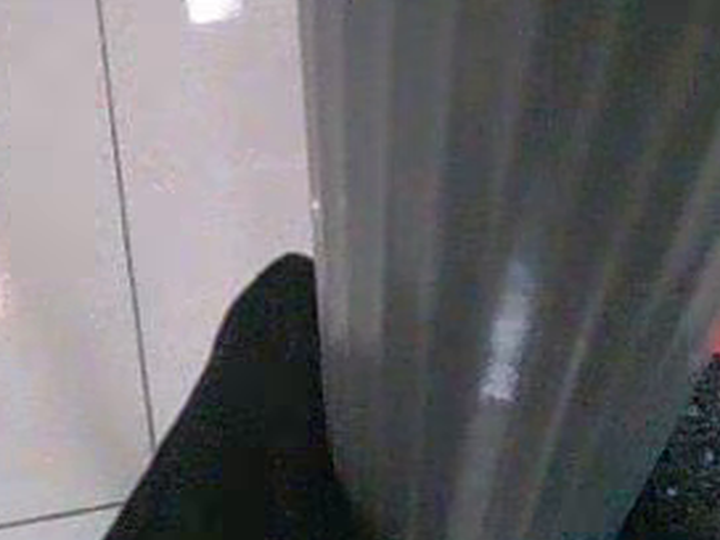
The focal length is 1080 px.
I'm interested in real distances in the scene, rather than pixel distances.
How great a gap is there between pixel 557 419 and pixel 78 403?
0.77 meters

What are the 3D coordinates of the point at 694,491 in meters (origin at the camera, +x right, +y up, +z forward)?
(0.021, -0.014, 0.067)

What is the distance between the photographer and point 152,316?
2.725 ft

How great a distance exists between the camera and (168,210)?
0.88 m

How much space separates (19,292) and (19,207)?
0.254 ft

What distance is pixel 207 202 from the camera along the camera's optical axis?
882mm

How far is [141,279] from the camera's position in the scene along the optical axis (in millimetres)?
846

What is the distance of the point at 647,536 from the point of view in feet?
0.23

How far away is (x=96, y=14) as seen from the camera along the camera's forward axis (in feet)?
3.19

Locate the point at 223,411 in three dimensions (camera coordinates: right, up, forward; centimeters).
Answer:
(-0.9, -0.9, 7.3)

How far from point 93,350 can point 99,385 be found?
0.03 metres

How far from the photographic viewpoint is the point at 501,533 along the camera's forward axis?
6.5cm

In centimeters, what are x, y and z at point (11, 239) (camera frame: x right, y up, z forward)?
(-27.7, 2.5, 85.8)

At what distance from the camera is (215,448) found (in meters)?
0.07

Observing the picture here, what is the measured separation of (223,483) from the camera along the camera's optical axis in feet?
0.22
